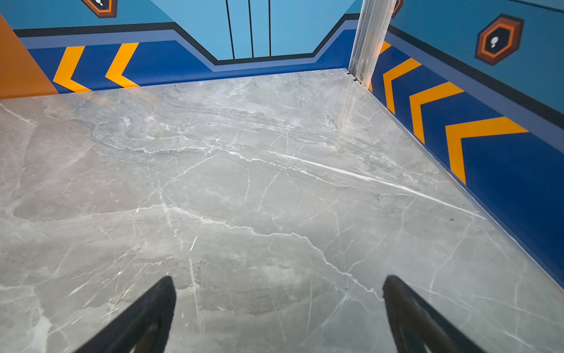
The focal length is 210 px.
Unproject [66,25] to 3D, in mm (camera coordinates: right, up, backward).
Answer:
(-336, 222, -312)

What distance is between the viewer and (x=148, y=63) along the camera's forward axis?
375 mm

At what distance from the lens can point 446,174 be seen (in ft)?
0.807

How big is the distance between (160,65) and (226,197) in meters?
0.319

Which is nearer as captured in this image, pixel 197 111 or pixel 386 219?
pixel 386 219

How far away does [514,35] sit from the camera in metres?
0.220

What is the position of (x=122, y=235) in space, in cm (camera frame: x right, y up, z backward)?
(-14.4, -5.0, -19.0)

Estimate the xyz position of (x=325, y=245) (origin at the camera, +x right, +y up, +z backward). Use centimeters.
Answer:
(3.8, -5.7, -19.0)

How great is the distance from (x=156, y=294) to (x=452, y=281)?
210 millimetres

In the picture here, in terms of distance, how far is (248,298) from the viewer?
0.163 meters

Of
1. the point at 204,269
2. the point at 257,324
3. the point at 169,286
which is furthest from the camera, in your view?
the point at 204,269

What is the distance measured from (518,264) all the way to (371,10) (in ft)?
1.344

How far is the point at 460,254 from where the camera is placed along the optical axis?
188mm

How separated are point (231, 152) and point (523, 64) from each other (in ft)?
1.076

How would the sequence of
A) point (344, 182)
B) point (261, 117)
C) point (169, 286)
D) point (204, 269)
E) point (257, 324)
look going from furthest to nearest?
point (261, 117), point (344, 182), point (204, 269), point (257, 324), point (169, 286)

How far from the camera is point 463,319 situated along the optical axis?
0.521ft

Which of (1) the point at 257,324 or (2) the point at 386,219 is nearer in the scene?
(1) the point at 257,324

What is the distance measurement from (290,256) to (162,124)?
24.6cm

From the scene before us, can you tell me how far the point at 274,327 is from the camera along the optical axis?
0.152 metres

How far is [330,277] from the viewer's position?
173mm

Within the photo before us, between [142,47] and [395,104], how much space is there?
47.2 cm

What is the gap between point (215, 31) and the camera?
36.5cm

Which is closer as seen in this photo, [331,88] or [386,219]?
[386,219]
